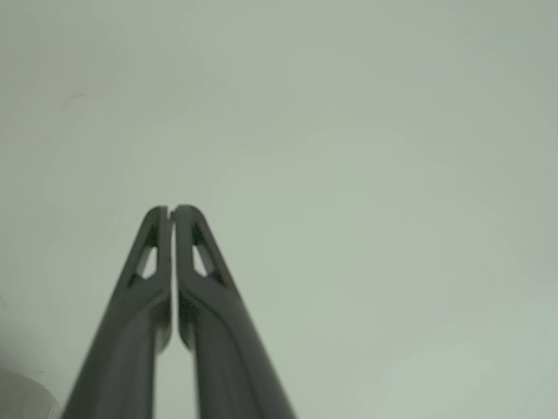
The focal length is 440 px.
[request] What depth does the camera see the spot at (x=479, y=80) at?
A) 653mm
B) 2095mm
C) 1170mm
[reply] A
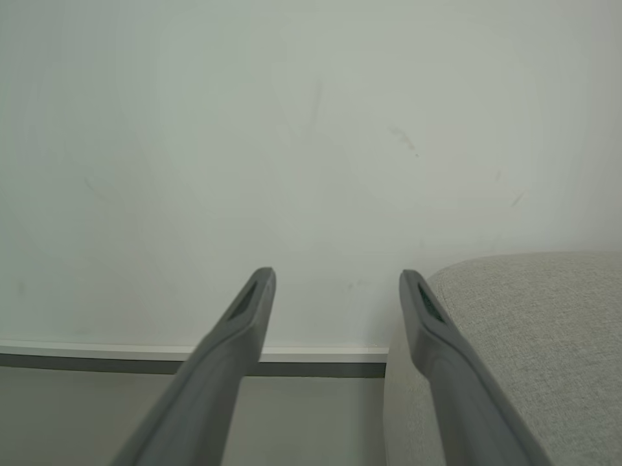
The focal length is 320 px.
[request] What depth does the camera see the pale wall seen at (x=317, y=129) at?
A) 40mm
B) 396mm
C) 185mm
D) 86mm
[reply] B
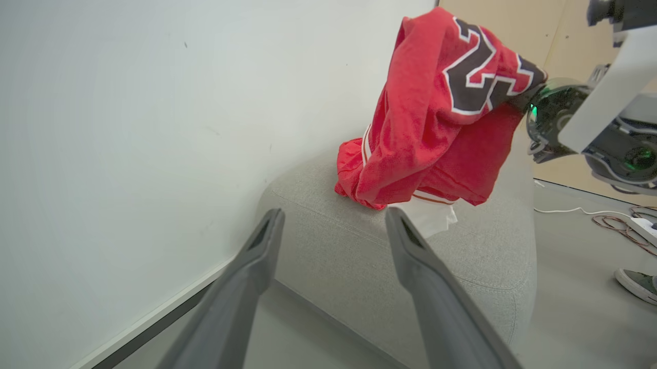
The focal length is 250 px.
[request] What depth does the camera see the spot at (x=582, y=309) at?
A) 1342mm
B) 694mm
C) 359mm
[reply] B
